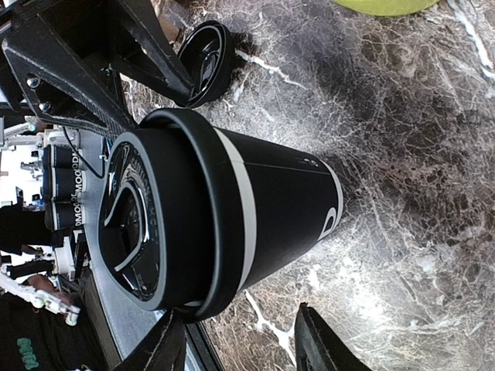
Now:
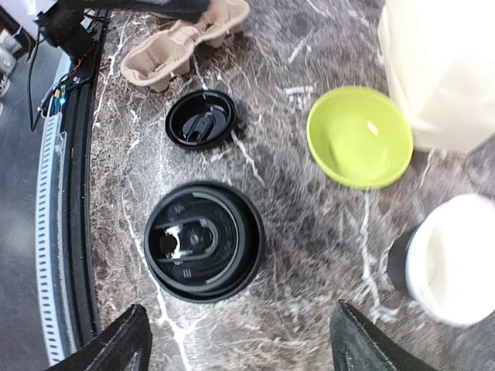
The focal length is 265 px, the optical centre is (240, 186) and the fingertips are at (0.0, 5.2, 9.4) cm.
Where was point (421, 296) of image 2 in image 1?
out of view
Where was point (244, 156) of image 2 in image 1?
[266, 69]
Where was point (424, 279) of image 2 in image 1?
out of view
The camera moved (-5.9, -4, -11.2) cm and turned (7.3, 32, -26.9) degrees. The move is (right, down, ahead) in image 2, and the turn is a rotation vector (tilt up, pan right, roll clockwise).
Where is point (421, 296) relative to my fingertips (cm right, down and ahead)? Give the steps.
In image 1: out of view, so can't triangulate
Depth by eye ≈ 13.5 cm
Right of the camera ≈ 11.9 cm
Down from the camera ≈ 7.2 cm
From the fingertips = (right, down, depth) - fingertips = (11.9, 7.2, 13.5) - (0.0, 5.2, 9.4) = (11.9, 2.0, 4.1) cm
Between the fingers? no
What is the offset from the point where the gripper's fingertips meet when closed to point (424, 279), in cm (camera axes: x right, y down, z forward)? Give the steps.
In image 1: out of view, so can't triangulate
Depth by eye ≈ 13.1 cm
Right of the camera ≈ 11.5 cm
Down from the camera ≈ 5.8 cm
From the fingertips = (right, down, depth) - fingertips = (11.5, 5.8, 13.1) - (0.0, 5.2, 9.4) = (11.5, 0.6, 3.7) cm
Between the fingers? no
